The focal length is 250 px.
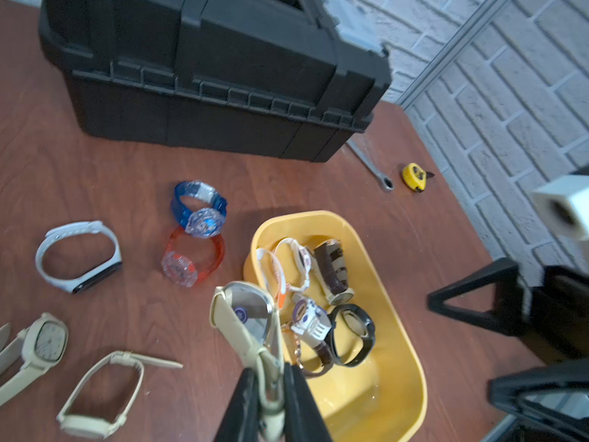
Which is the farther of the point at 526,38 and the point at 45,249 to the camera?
the point at 526,38

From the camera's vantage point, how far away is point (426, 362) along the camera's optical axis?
398 millimetres

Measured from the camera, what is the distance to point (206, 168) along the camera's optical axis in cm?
35.5

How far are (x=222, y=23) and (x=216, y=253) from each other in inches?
8.73

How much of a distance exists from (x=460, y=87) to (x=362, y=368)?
724 millimetres

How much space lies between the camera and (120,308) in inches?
9.17

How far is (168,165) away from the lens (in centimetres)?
32.9

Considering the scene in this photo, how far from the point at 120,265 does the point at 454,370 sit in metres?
0.494

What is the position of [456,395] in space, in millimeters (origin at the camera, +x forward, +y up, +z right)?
(398, -246, 242)

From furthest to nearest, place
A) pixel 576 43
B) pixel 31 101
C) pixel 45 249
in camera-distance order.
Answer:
pixel 576 43, pixel 31 101, pixel 45 249

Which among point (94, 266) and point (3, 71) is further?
point (3, 71)

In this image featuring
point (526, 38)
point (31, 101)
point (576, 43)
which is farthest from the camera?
point (526, 38)

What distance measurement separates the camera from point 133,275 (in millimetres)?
251

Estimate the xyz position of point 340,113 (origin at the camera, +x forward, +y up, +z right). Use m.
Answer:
(0.372, 0.144, 0.064)

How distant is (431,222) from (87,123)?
0.630 meters

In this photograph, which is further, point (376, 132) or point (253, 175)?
point (376, 132)

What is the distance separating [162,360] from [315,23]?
15.09 inches

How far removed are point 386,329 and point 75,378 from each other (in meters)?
0.325

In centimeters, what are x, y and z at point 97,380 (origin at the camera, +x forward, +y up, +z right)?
(20.3, -12.8, -17.0)

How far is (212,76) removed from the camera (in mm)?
269

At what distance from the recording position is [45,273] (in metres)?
0.207

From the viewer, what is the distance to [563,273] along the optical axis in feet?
0.712

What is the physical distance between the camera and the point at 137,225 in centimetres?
27.5
